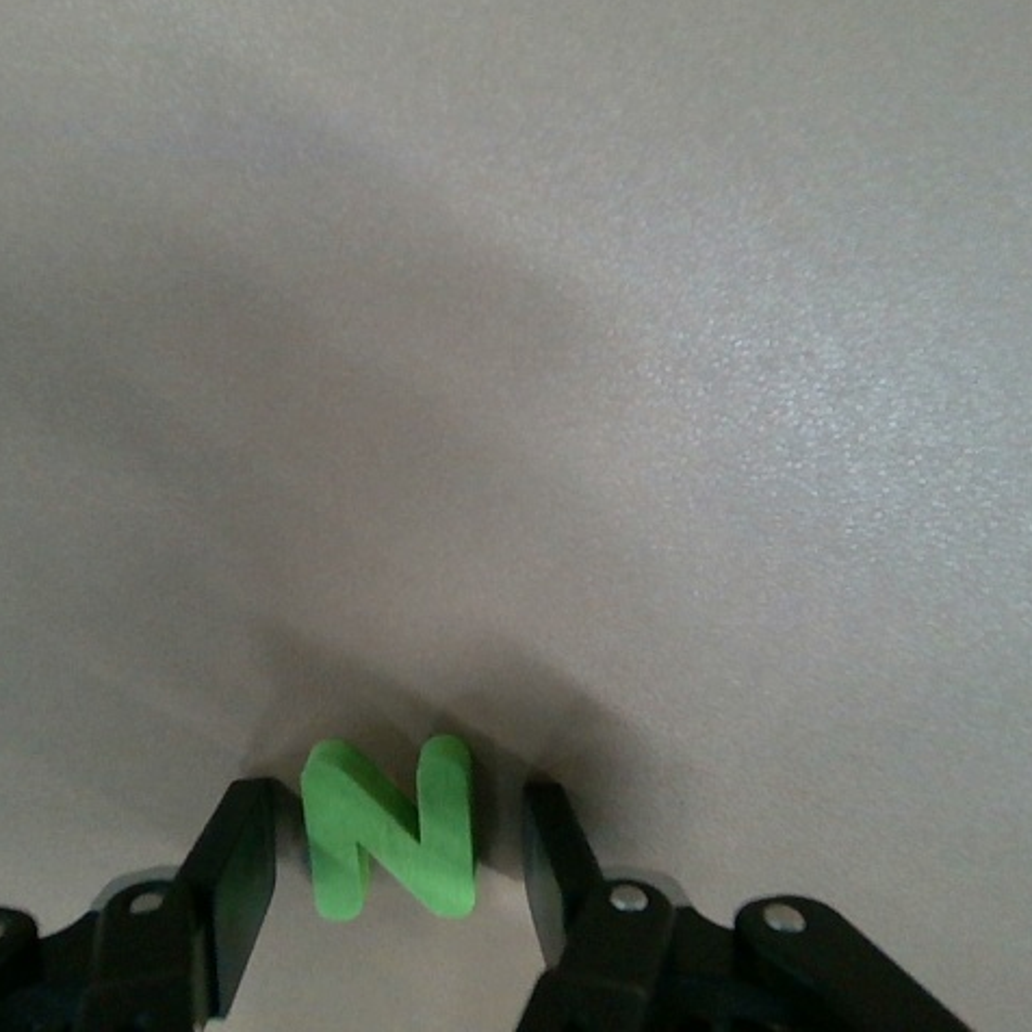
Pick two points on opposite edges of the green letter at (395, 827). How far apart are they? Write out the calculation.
Real size ≈ 2.9 cm
Edge pixels: (306, 831), (470, 825)
Size in the image = √((470 − 306)² + (831 − 825)²) = 164 px
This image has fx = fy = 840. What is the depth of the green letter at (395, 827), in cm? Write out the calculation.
Distance = focal length × real size ÷ size in the image = 840 × 2.9 ÷ 164 = 14.9 cm
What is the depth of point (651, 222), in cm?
13.1
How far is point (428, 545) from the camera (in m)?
0.143
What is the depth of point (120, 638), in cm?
14.9
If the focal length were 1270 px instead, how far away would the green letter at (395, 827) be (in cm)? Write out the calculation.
Distance = focal length × real size ÷ size in the image = 1270 × 2.9 ÷ 164 = 22.5 cm
